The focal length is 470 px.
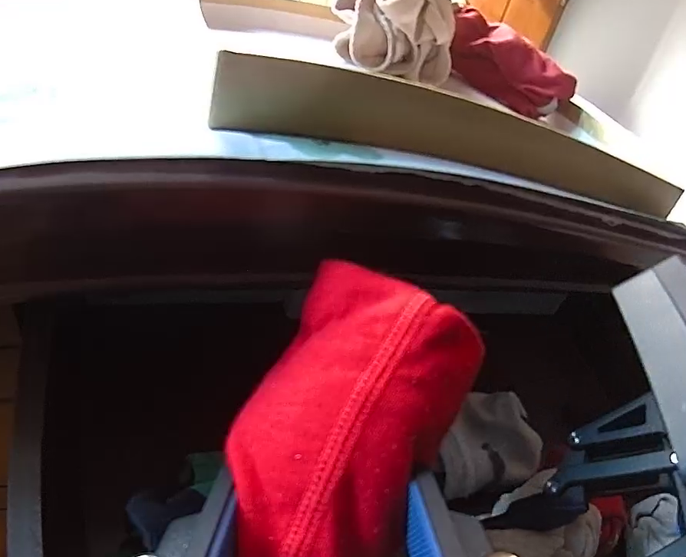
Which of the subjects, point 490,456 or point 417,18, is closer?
point 490,456

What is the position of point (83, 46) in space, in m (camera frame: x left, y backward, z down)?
(0.156, -0.234, -0.152)

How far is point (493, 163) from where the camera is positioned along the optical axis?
8.16 inches

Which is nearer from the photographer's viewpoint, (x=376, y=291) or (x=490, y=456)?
(x=376, y=291)

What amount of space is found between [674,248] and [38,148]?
0.357 m

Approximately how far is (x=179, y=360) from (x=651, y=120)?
44.46 inches

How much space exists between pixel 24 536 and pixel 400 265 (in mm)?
170

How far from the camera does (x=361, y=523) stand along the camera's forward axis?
3.74 inches

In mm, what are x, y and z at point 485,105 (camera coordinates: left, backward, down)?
(-60, -186, -76)

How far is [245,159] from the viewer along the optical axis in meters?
0.144

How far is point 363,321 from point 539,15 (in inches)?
43.64

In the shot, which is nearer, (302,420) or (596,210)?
(302,420)

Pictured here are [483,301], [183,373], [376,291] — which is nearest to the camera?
[376,291]

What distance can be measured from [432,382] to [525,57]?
34.8 cm

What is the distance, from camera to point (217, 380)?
0.259 metres

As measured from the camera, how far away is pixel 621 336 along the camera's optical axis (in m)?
0.346

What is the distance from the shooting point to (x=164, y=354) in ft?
0.853

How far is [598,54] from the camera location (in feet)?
3.011

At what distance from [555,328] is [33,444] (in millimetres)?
399

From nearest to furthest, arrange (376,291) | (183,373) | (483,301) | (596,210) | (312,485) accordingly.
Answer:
(312,485)
(376,291)
(596,210)
(183,373)
(483,301)

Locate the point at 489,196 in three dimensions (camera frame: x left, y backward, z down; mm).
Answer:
(-61, -188, -35)

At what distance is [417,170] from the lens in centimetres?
17.3

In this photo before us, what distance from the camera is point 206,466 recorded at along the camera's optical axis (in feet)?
0.582
